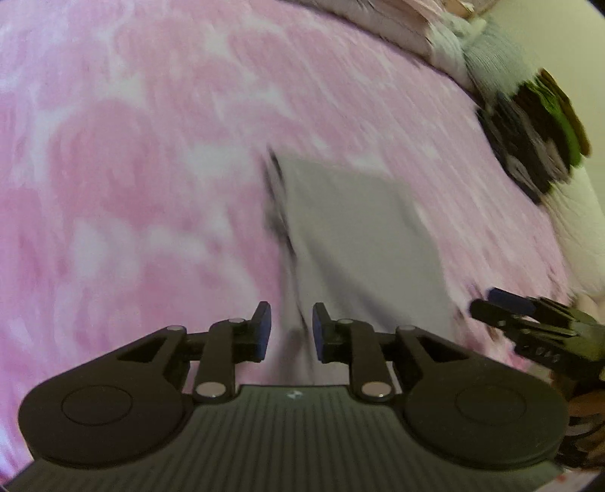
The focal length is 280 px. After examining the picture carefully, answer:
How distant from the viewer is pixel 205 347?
81 millimetres

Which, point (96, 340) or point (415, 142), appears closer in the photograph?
point (96, 340)

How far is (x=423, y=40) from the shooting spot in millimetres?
549

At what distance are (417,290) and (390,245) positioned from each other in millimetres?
54

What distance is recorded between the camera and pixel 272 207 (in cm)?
22.7

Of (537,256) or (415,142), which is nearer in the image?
(415,142)

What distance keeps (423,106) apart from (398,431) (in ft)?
1.955

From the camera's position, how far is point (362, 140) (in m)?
0.330

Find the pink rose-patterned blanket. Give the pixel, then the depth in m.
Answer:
[151, 151], 0.197 m

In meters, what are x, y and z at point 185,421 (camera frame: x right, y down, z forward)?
(-0.024, 0.038, 0.048)

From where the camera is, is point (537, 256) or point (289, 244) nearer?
point (289, 244)

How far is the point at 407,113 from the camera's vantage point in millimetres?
434

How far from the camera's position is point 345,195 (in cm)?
27.1

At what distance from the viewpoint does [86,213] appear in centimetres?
15.6

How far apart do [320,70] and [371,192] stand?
21.4 centimetres

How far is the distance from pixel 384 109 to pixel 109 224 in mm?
408

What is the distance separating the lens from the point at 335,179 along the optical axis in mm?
274

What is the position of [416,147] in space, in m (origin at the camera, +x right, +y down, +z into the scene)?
(0.188, -0.149, 0.396)

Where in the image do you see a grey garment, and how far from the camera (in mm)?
[359,242], 253 mm
